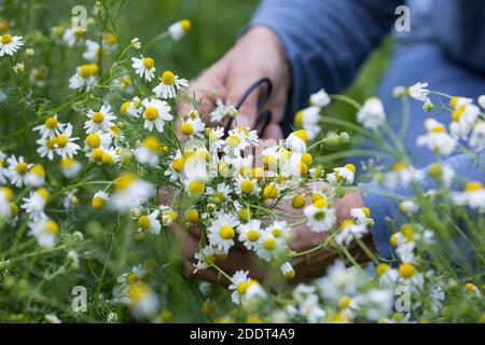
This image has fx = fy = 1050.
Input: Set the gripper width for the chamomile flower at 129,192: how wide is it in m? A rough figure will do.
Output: about 0.02 metres
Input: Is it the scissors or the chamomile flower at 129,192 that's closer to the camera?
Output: the chamomile flower
